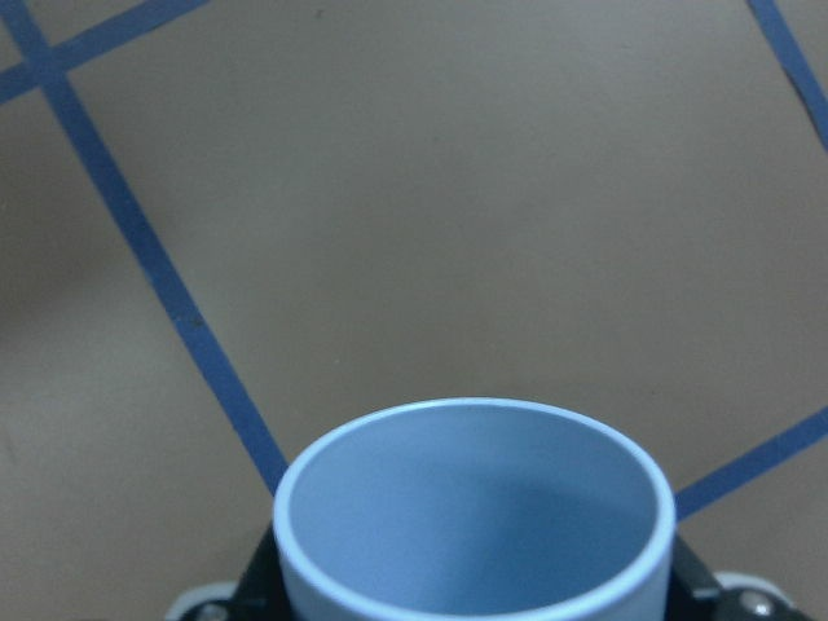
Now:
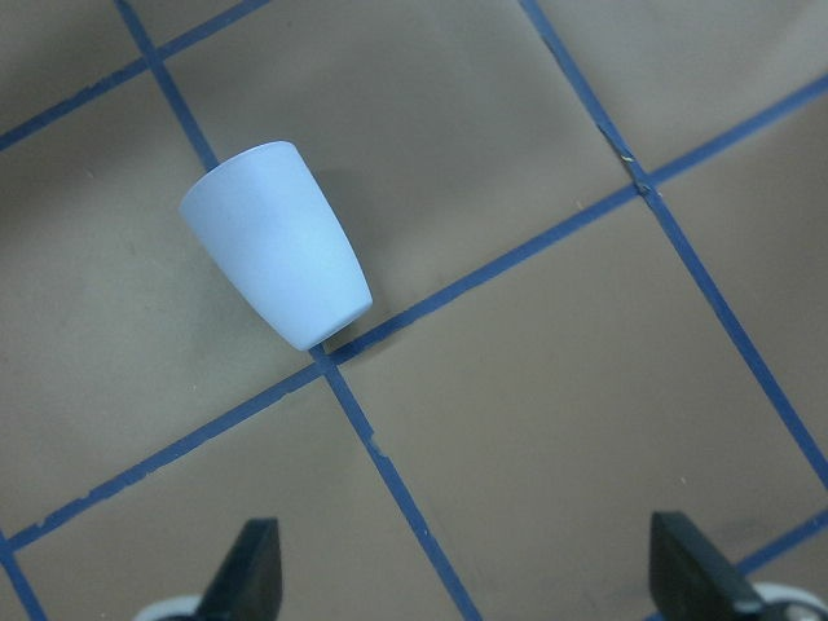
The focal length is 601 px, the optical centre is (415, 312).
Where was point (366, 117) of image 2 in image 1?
[471, 204]
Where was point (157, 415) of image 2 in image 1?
out of view
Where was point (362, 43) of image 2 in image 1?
[464, 57]
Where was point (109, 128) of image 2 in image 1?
out of view
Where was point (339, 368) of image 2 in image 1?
out of view
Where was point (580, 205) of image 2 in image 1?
out of view
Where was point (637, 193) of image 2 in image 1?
out of view
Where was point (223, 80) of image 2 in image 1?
[190, 119]
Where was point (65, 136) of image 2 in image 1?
out of view
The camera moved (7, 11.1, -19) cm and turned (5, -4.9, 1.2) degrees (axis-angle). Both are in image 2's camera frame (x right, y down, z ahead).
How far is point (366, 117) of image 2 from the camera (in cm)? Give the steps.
Match in image 1: (471, 204)
Lens distortion: small
Without the rotation = (471, 204) rotated by (-5, 4.9, -1.2) degrees = (521, 255)
Shift in x = 521 - 366 = 155 px
Pixels from centre = 521 - 415 = 106 px
Depth = (focal length * move right - pixels from centre * move ahead) / shift = (601 * 7 - 106 * (-19)) / 155 = (4207 - (-2014)) / 155 = 6221 / 155 = 40.1 cm
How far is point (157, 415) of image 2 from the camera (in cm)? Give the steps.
Match in image 1: out of view, so can't triangulate
Depth: about 38.7 cm
